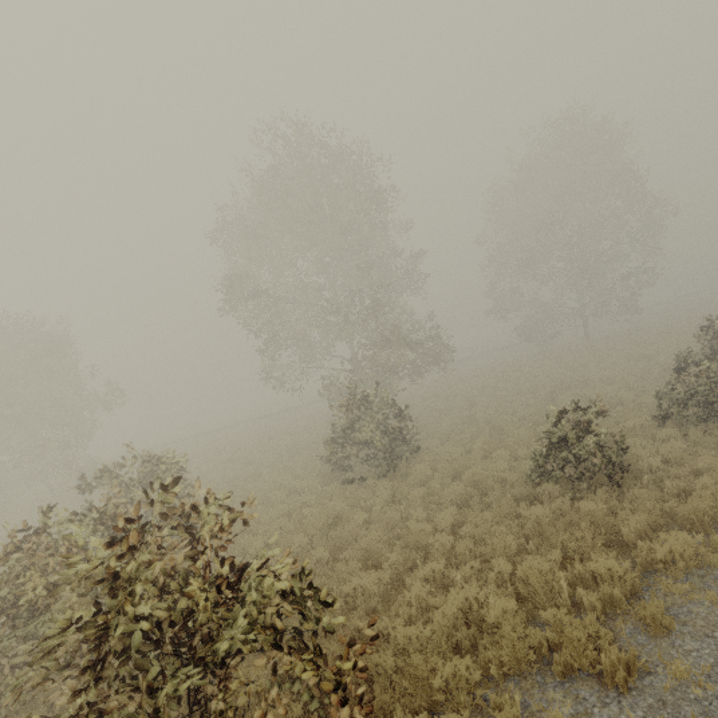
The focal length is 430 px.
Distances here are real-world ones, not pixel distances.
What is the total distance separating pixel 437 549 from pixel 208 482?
15567mm

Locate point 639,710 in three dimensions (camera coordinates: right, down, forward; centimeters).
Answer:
(313, 392, 436)

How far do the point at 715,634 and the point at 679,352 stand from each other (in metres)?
12.3

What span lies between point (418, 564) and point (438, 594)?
4.43 feet

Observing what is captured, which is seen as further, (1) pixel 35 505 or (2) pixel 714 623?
(1) pixel 35 505

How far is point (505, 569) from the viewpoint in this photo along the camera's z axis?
7358mm

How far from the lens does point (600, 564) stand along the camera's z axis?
6.23 m

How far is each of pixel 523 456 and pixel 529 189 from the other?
30.7 m

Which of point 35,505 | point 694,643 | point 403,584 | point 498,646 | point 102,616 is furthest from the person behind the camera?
point 35,505

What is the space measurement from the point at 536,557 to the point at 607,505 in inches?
76.5

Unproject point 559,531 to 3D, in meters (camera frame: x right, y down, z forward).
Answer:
(4.04, 3.47, 8.19)

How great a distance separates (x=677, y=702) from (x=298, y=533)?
30.6 feet

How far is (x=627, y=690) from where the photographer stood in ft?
15.1

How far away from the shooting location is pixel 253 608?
4161 millimetres

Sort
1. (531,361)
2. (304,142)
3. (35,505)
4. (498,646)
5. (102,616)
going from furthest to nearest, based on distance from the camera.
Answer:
(531,361) > (35,505) > (304,142) > (498,646) > (102,616)

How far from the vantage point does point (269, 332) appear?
24958 millimetres

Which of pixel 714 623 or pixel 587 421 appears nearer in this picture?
pixel 714 623

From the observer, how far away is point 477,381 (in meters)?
32.3

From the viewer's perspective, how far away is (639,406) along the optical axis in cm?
1499

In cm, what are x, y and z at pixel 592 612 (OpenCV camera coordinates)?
(326, 353, 557)

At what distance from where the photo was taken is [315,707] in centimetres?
553

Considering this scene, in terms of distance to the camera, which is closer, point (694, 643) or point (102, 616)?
point (102, 616)
